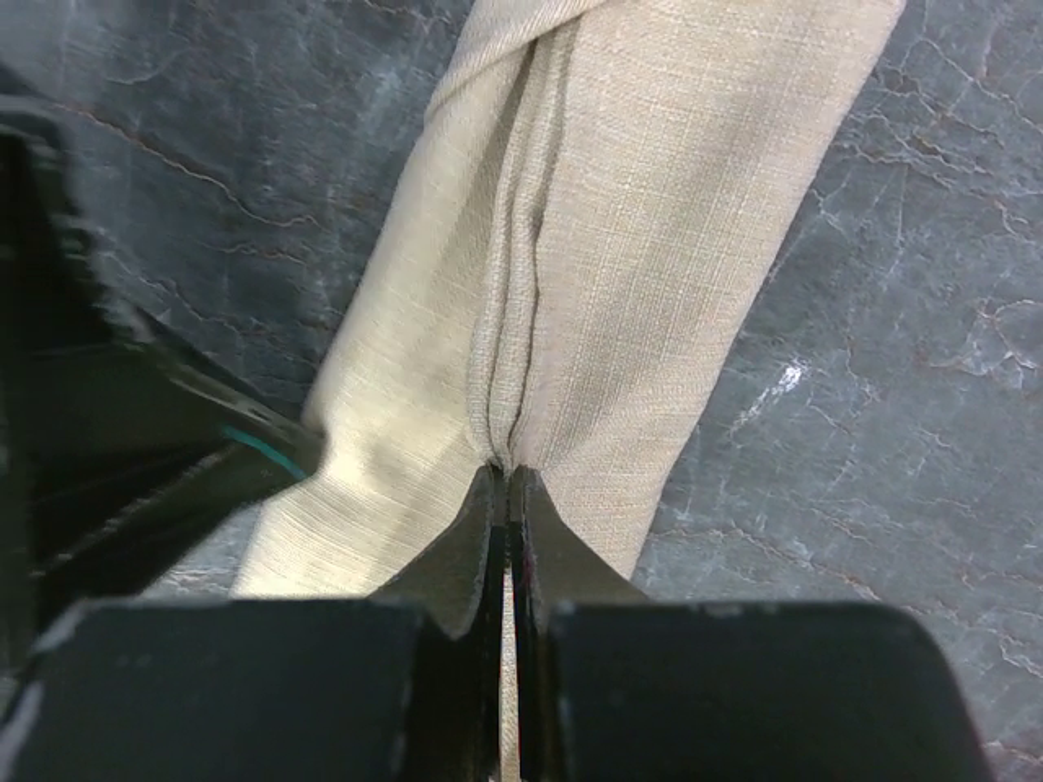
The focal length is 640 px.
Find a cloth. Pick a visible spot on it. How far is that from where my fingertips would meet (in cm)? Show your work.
Where the fingertips would meet: at (510, 481), depth ~ 14.9 cm
Cloth: at (607, 178), depth ~ 14.7 cm
Forward = object depth - fingertip depth = 14.7 - 14.9 = -0.2 cm
Right of the fingertips ~ 2.2 cm
Down from the fingertips ~ -7.0 cm
Straight-line distance = sqrt(forward**2 + right**2 + down**2) = sqrt((-0.2)**2 + 2.2**2 + (-7.0)**2) = 7.3 cm
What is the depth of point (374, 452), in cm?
17.6
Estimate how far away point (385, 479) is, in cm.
17.8
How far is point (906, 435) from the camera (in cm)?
19.3
